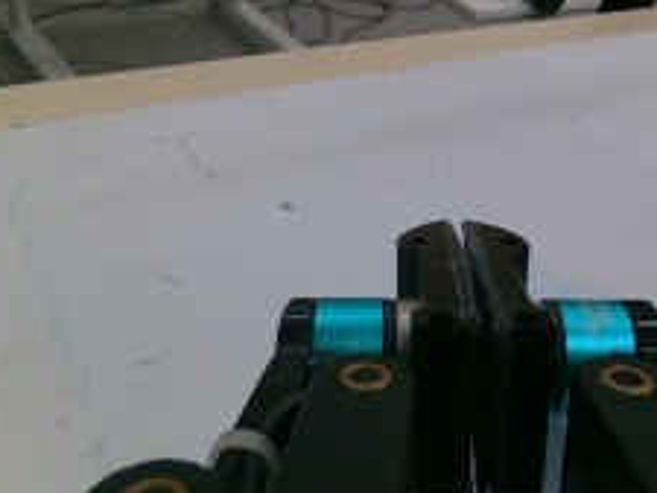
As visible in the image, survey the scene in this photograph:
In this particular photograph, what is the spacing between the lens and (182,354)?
0.653 feet

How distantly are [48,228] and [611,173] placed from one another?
0.811ft

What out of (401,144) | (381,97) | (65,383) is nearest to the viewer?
(65,383)

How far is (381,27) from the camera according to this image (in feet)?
6.56

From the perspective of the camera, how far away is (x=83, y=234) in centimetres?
23.7

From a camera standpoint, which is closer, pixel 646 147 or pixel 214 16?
pixel 646 147

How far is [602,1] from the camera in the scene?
4.481ft

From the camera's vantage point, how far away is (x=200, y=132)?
0.966 feet

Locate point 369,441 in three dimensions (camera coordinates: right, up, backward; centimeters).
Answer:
(0.4, -1.9, -6.2)

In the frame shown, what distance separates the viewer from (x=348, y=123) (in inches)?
12.23

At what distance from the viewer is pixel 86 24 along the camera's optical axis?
6.002ft

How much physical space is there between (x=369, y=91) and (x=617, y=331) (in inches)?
10.73

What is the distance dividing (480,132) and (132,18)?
1791 millimetres

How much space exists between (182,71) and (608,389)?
31.9 centimetres

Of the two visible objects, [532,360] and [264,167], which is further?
[264,167]

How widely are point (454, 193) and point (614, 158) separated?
0.326 feet

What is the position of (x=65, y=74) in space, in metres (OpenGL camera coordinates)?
(-0.588, 0.389, -1.496)

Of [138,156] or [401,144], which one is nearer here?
[138,156]

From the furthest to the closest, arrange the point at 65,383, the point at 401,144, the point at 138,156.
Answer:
1. the point at 401,144
2. the point at 138,156
3. the point at 65,383

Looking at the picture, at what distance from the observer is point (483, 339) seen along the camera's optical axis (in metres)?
0.09

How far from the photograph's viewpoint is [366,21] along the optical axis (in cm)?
203.0

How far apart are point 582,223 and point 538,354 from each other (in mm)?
206

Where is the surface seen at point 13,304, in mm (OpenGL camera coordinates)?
(-98, -18, -209)
